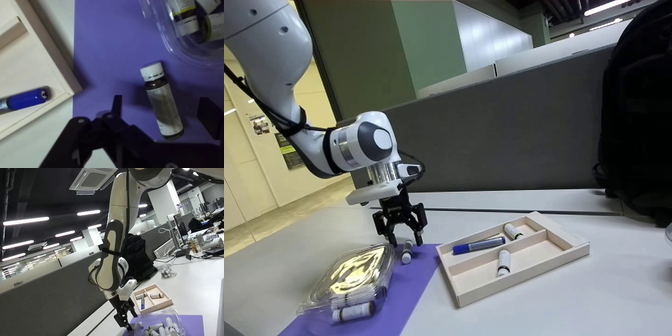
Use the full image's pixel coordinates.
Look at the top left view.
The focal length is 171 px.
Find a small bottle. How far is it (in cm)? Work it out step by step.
Location: (166, 109)
Edge pixels: (149, 65), (175, 138)
Apparent size = √((175 - 149)² + (138 - 65)²) = 77 px
Actual size ≈ 7.9 cm
Depth = focal length · actual size / apparent size = 171 · 7.9 / 77 = 17.5 cm
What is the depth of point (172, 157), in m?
0.076
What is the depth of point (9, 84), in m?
0.200
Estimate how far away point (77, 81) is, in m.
0.191
